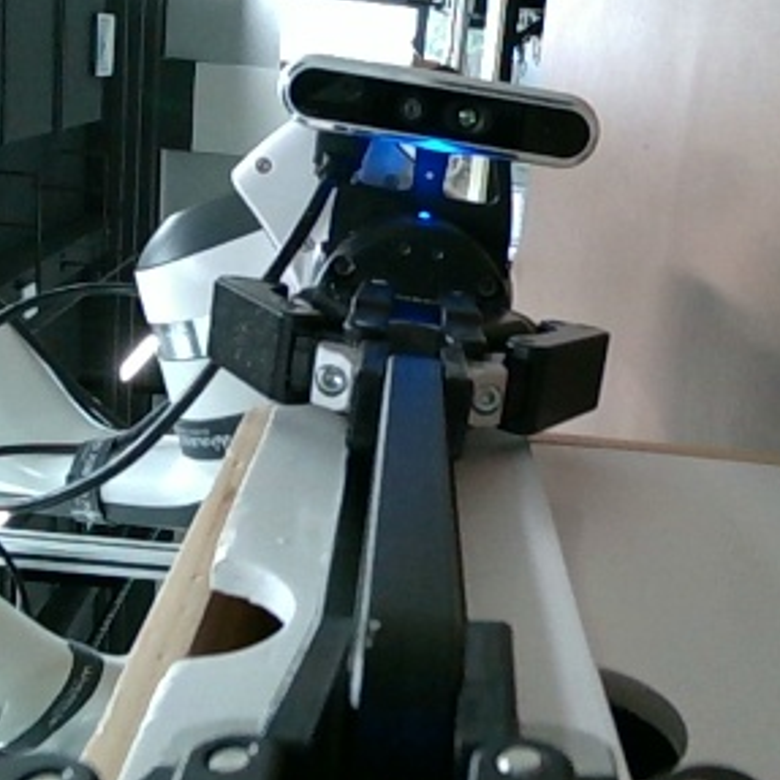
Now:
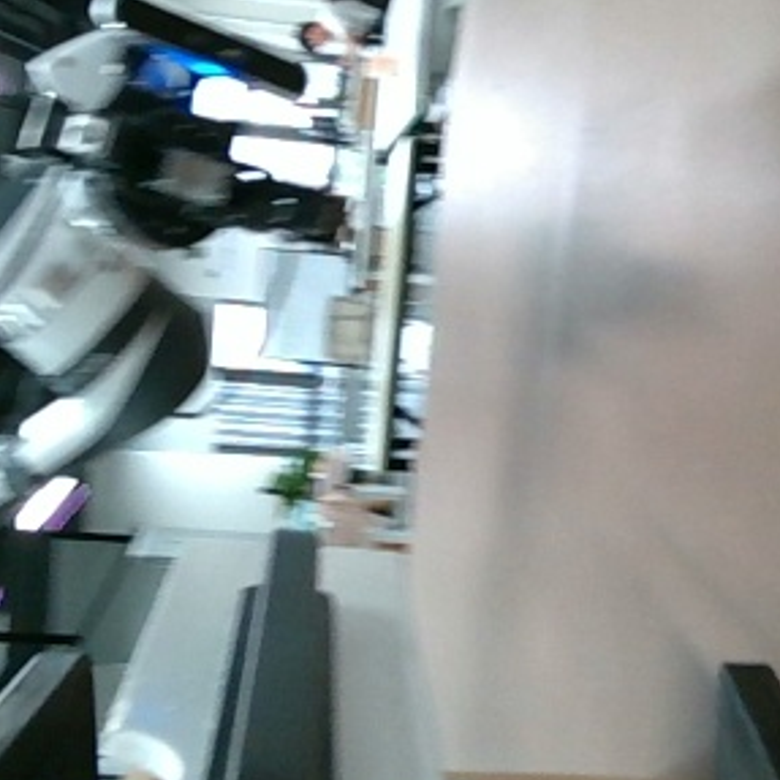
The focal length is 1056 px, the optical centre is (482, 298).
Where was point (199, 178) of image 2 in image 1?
moved
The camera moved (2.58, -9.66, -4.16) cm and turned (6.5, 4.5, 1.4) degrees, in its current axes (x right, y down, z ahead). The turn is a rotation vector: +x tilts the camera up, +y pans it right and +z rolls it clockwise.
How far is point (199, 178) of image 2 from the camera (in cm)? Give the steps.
Same point in image 1: it moved, so can't triangulate
Depth ≈ 53.1 cm
